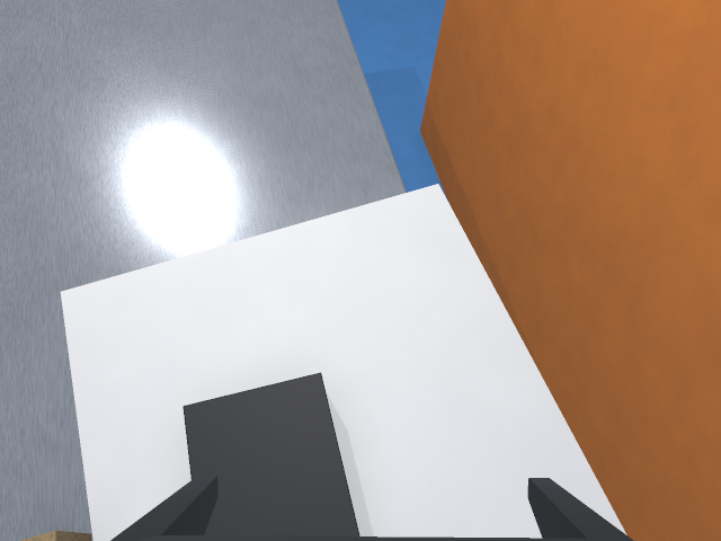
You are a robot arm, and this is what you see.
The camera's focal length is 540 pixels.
| the box at (272, 461) left-right offset from the jaws | 6.8 centimetres left |
| nearer jaws pixel (80, 299) vs pixel (245, 377) | pixel (245, 377) |
| left or right from the fingertips to pixel (156, 373) | left |
